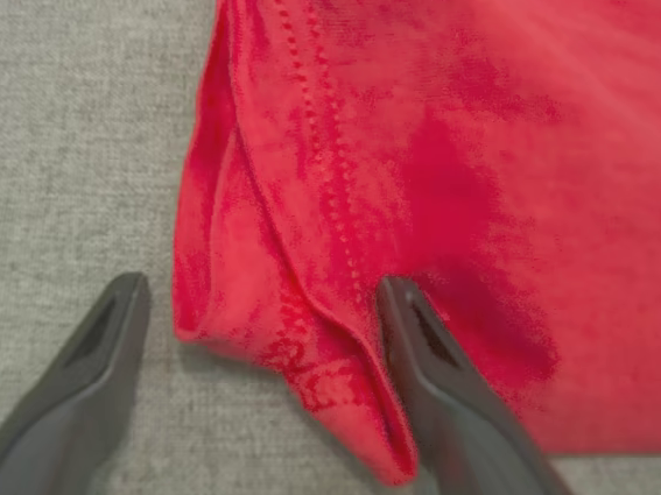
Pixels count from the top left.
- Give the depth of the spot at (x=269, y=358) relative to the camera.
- The camera is 0.092 m from the spot at (x=269, y=358).
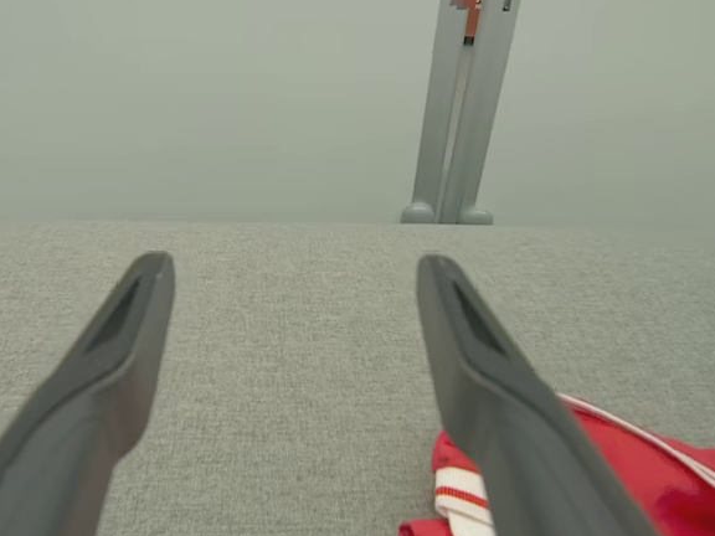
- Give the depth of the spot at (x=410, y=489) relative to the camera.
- The camera is 0.233 m from the spot at (x=410, y=489).
